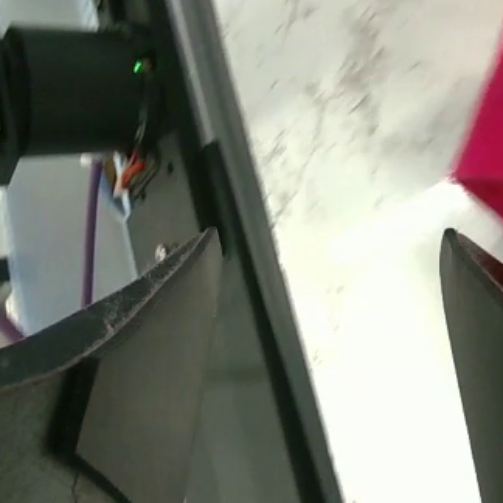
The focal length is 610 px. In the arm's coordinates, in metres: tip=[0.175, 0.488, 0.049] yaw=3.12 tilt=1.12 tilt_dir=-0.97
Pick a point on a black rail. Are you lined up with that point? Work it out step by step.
Black rail: at (193, 146)
Going straight down, the gripper lands at: (434, 230)
Error right in the picture ≈ -0.144 m
Error up in the picture ≈ 0.023 m
Picture right, in the arm's axes = (cos(yaw), sin(yaw)) = (cos(3.12), sin(3.12)) = (-1.000, 0.022)
Picture up, in the arm's axes = (-sin(yaw), cos(yaw)) = (-0.022, -1.000)
Move = error right × picture right + error up × picture up = -0.144 × (-1.000, 0.022) + 0.023 × (-0.022, -1.000) = (0.143, -0.026) m
New position = tip + move = (0.175, 0.488) + (0.143, -0.026) = (0.318, 0.462) m
Distance to move = √(0.143² + (-0.026)²) = 0.145 m
Lined up (within 0.02 m)? 0.145 ≥ 0.02, so no
